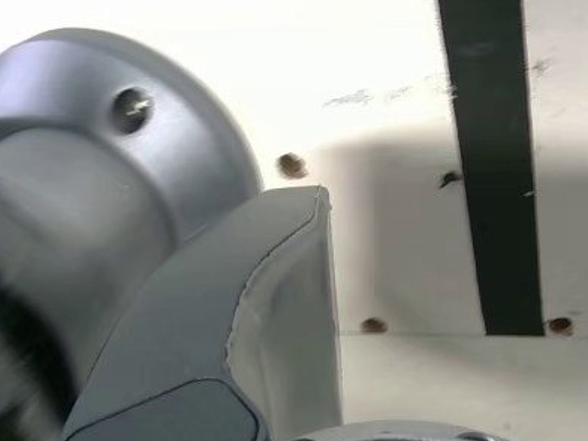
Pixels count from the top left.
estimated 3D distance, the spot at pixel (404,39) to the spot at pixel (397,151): 33 millimeters
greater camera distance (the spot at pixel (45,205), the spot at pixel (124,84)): the spot at pixel (124,84)
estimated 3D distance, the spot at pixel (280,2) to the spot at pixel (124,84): 51 millimeters
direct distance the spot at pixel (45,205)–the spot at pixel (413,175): 102 millimeters
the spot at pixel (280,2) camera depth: 158 millimeters
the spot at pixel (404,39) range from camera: 153 millimeters
